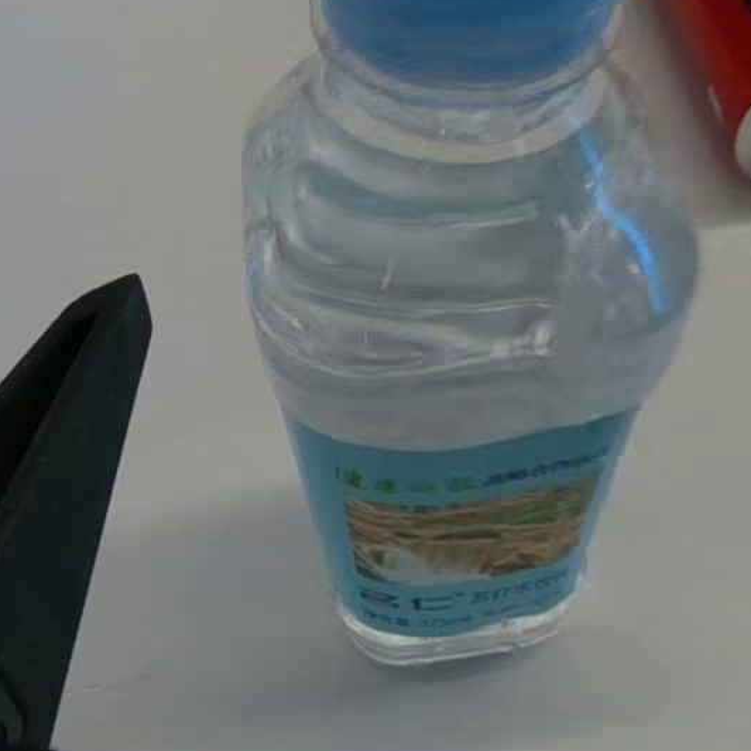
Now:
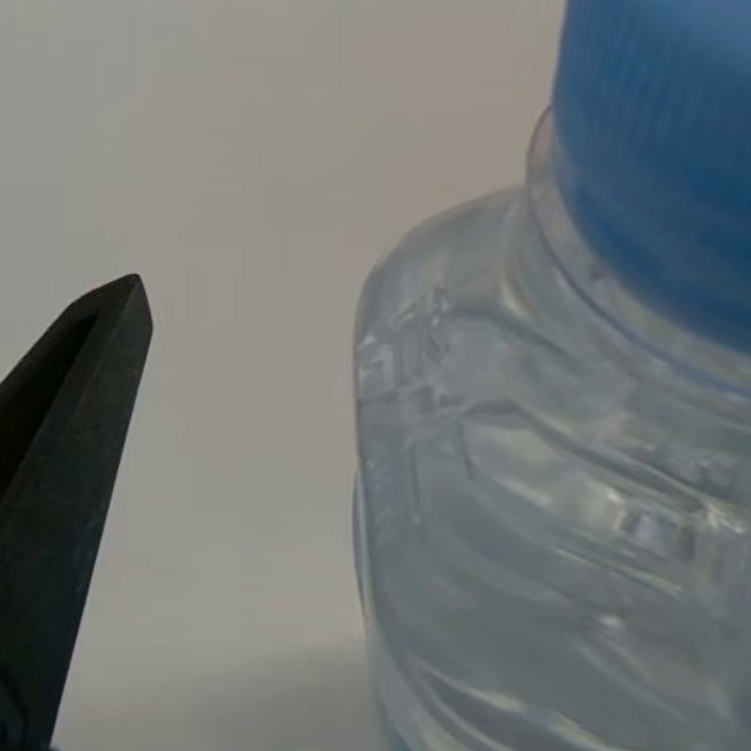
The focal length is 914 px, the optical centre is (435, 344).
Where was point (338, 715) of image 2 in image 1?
[285, 533]
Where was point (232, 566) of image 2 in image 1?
[194, 426]
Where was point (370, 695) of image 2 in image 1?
[311, 517]
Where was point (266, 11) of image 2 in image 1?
out of view
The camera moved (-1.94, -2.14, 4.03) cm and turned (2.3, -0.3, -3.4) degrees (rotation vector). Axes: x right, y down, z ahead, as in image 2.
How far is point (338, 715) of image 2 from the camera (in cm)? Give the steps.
Match in image 1: (285, 533)
Lens distortion: small
With the camera's turn undone = (285, 533) rotated by (-2.3, 0.3, 3.4) degrees = (276, 562)
Disparity in y = 562 - 715 = -153 px
Pixels from centre = 562 - 344 = 218 px
Depth = (focal length * move down - pixels from centre * move ahead) / disparity = (914 * (-2.14) - 218 * 4.03) / (-153) = (-1955.96 - 878.54) / (-153) = -2834.5 / (-153) = 18.5 cm
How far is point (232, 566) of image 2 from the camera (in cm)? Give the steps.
Match in image 1: (194, 426)
Lens distortion: small
With the camera's turn undone = (194, 426) rotated by (-2.3, 0.3, 3.4) degrees = (193, 449)
Disparity in y = 449 - 566 = -117 px
Pixels from centre = 449 - 344 = 105 px
Depth = (focal length * move down - pixels from centre * move ahead) / disparity = (914 * (-2.14) - 105 * 4.03) / (-117) = (-1955.96 - 423.15) / (-117) = -2379.11 / (-117) = 20.3 cm
